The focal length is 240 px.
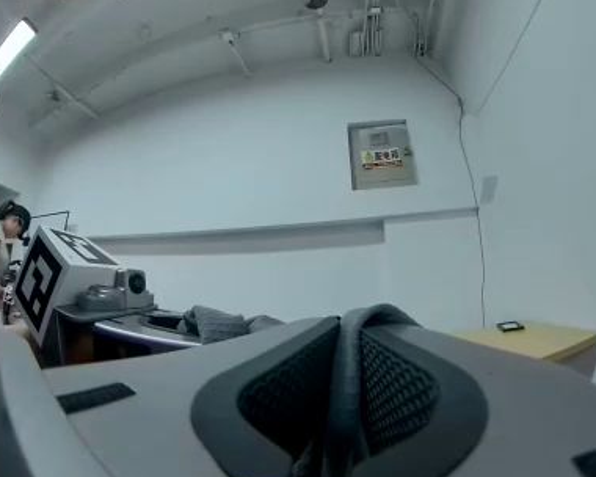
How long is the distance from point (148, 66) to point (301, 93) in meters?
1.64

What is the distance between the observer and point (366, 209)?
1444 millimetres

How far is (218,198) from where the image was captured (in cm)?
175.9

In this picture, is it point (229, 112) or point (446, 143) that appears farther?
point (229, 112)

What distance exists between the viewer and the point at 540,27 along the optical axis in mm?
430

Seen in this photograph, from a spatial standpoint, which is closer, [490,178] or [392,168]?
[490,178]

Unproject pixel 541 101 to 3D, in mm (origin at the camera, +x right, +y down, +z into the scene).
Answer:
(1078, -595, 594)

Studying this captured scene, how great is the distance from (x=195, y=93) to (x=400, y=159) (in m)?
2.05

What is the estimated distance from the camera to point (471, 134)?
122.5cm

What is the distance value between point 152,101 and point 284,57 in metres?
1.54

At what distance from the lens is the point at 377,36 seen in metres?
1.45

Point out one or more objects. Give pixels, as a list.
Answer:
- clothing (342, 397)

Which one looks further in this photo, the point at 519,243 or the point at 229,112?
the point at 229,112

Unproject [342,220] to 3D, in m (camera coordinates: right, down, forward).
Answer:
(0.282, -0.112, 1.494)

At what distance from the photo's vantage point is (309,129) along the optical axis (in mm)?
1657

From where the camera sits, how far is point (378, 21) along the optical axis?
1.32m

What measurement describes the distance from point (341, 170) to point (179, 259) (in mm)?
1452

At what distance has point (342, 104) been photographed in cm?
162.1
